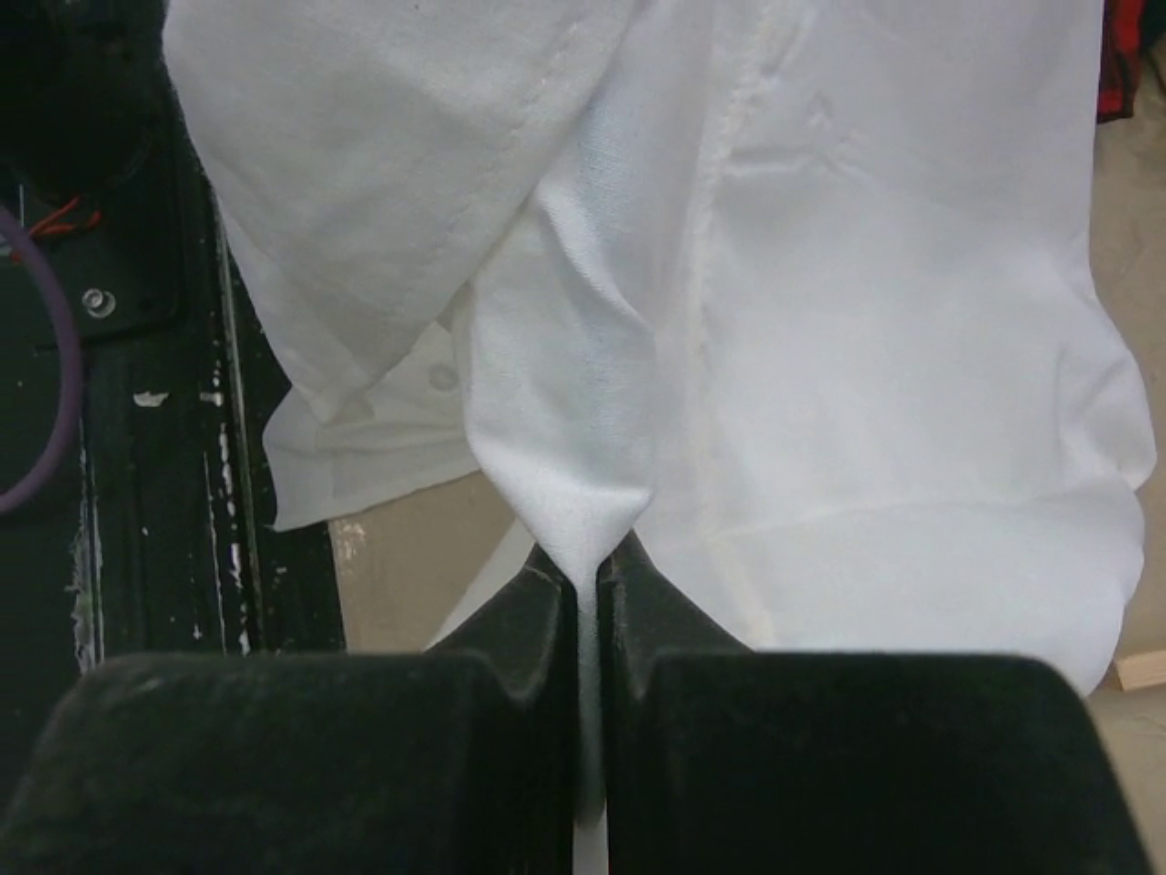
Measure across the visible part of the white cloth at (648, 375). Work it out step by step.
Physical size: about 33.5 cm
Edge pixels: (278, 419), (1109, 322)
Size in pixels = sqrt((1109 - 278)^2 + (419 - 322)^2) = 837 px
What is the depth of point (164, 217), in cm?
33.8
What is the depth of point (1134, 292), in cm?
32.1
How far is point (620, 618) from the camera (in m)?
0.09
